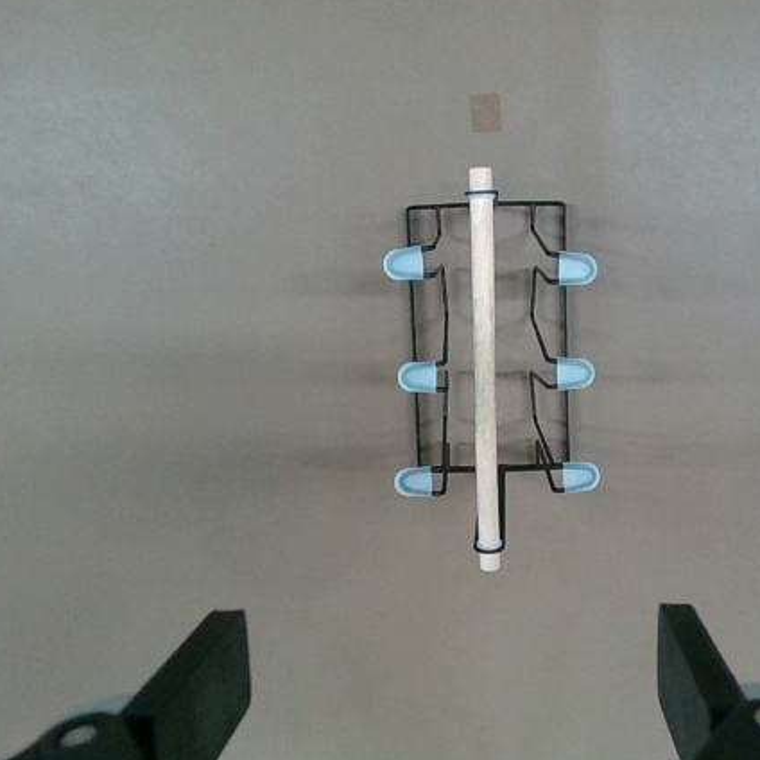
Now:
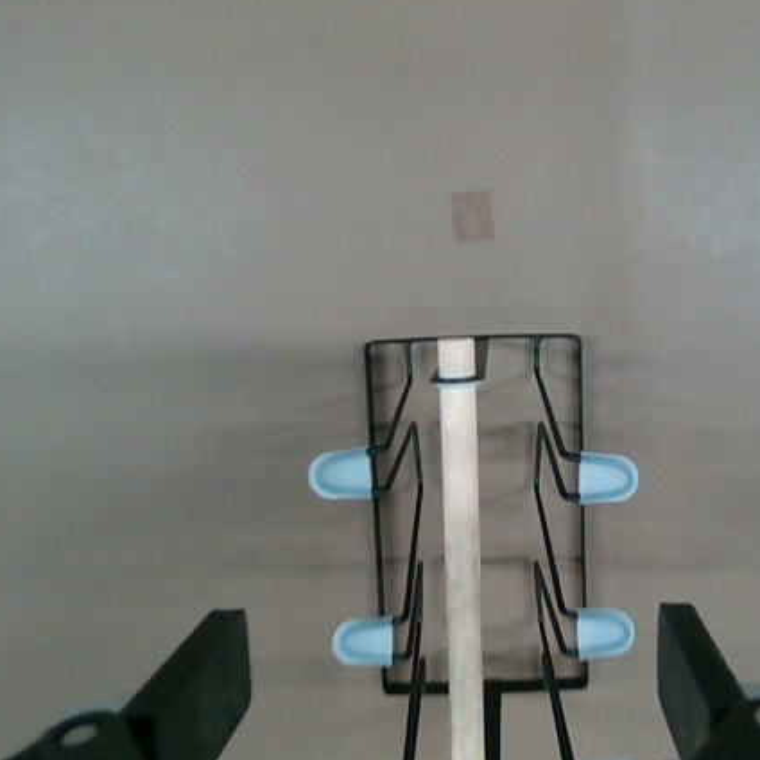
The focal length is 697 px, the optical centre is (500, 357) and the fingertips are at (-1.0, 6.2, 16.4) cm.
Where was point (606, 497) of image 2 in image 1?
[577, 281]
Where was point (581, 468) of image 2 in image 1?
[560, 265]
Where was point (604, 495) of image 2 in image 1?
[575, 280]
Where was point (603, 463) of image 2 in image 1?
[573, 259]
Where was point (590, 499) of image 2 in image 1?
[567, 282]
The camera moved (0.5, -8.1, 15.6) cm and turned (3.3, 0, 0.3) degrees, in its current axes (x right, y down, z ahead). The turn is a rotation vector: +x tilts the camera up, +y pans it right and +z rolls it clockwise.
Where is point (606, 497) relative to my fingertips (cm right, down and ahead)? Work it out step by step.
In image 1: (577, 281)
Lens distortion: small
Corrected for the turn = (577, 281) rotated by (-3.3, 0, -0.3) degrees = (576, 321)
Shift in y = 321 - 497 = -176 px
Pixels from centre = 321 - 357 = -36 px
Depth = (focal length * move down - pixels from centre * move ahead) / shift = (697 * (-8.1) - (-36) * 15.6) / (-176) = (-5645.7 - (-561.6)) / (-176) = -5084.1 / (-176) = 28.9 cm
Right of the camera = (x - centre x) * depth / focal length = (606 - 500) * 28.9 / 697 = 4.4 cm
Down from the camera = (y - centre y) * depth / focal length = (497 - 357) * 28.9 / 697 = 5.8 cm
Offset = (right, down, depth) - fingertips = (4.4, 5.8, 28.9) - (-1.0, 6.2, 16.4) = (5.4, -0.4, 12.5) cm
If I closed now, would that point be between the fingertips? no
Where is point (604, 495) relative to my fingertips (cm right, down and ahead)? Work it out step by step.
In image 1: (575, 280)
Lens distortion: small
Corrected for the turn = (575, 280) rotated by (-3.3, 0, -0.3) degrees = (574, 320)
Shift in y = 320 - 495 = -175 px
Pixels from centre = 320 - 357 = -37 px
Depth = (focal length * move down - pixels from centre * move ahead) / shift = (697 * (-8.1) - (-37) * 15.6) / (-175) = (-5645.7 - (-577.2)) / (-175) = -5068.5 / (-175) = 29.0 cm
Right of the camera = (x - centre x) * depth / focal length = (604 - 500) * 29.0 / 697 = 4.3 cm
Down from the camera = (y - centre y) * depth / focal length = (495 - 357) * 29.0 / 697 = 5.7 cm
Offset = (right, down, depth) - fingertips = (4.3, 5.7, 29.0) - (-1.0, 6.2, 16.4) = (5.3, -0.5, 12.6) cm
If I closed now, would that point be between the fingertips? no
